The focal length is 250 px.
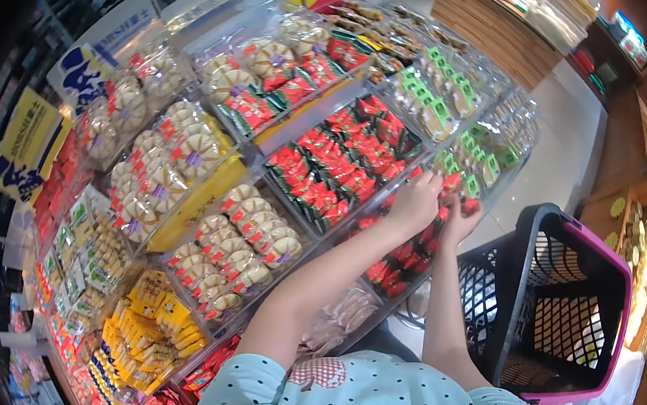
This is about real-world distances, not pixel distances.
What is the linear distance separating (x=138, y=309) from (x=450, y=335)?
60.0 cm

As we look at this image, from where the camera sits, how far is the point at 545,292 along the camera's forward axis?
612mm

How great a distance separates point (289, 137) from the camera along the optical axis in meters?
0.499

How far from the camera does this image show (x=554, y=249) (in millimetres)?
396

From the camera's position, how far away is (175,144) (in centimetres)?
39.0

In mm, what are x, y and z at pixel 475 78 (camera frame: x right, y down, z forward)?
(380, -338, 507)

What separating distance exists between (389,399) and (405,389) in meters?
0.022

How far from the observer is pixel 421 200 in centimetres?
35.1

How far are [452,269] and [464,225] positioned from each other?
0.092m

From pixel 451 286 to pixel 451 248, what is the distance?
72mm

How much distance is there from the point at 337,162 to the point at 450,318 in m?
0.353

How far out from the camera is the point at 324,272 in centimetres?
34.9

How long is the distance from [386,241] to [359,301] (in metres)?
0.218

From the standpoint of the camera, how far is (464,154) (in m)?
0.627

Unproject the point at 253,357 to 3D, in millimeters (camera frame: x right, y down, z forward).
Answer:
(-81, 165, 227)

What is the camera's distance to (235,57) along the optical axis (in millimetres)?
426

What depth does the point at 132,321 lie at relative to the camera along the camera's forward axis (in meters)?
0.359

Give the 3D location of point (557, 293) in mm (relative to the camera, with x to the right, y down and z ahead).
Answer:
(849, 316, 564)
